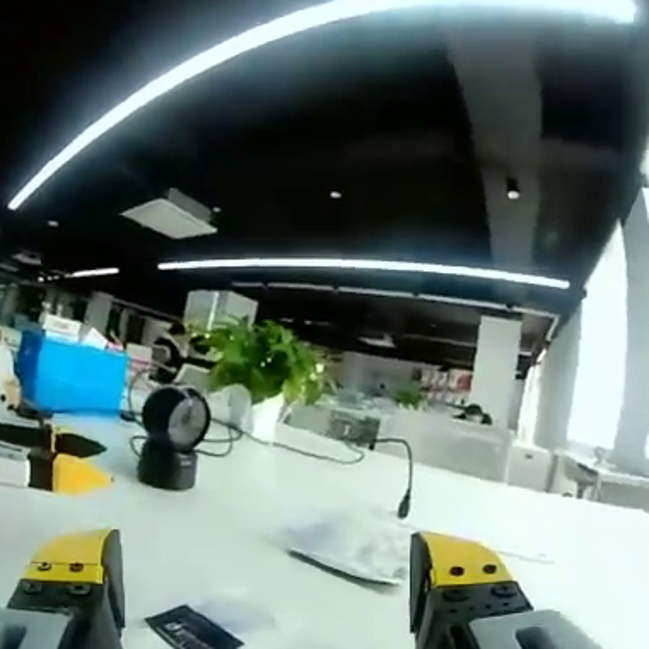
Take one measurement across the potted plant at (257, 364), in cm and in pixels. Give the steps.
Physical size ≈ 28.2 cm
Edges: (222, 325), (291, 402)
Size in the image = √((291 - 222)² + (402 - 325)²) = 103 px
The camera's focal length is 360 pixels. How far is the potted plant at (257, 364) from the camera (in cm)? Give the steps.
Distance from the camera = focal length × physical size / size in the image = 360 × 28.2 / 103 = 98.6 cm
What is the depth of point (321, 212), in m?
3.563
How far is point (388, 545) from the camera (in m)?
0.359
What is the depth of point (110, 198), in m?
3.846
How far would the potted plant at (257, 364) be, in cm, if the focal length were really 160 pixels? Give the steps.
Distance from the camera = focal length × physical size / size in the image = 160 × 28.2 / 103 = 43.8 cm
